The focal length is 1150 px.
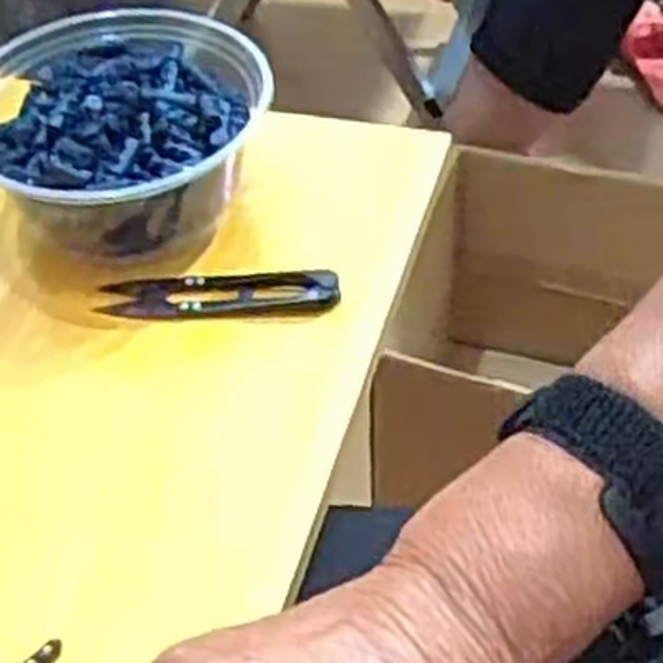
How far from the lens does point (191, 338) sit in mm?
473

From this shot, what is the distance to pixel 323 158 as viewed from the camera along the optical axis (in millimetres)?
524

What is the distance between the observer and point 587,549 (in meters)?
0.290

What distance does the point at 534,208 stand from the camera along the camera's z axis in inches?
38.90

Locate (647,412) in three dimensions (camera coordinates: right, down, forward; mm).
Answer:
(81, 21, 297)

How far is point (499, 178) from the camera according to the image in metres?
0.972

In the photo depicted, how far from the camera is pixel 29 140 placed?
471 millimetres

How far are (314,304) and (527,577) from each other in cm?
21.2

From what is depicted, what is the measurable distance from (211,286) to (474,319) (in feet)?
1.886

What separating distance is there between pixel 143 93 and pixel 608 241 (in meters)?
0.614

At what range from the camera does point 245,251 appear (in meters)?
0.493

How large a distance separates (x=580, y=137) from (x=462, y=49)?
0.582 feet

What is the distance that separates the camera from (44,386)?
45.4cm

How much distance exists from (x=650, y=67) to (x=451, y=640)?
130.0cm

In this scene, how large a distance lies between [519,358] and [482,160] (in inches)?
7.33

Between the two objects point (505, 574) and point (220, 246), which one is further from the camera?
point (220, 246)

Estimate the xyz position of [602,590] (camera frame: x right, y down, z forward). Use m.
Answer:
(0.069, 0.066, 0.289)

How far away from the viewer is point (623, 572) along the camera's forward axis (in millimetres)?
291

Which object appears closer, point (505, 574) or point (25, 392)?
point (505, 574)

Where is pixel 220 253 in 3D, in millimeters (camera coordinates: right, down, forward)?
(-48, -33, 493)
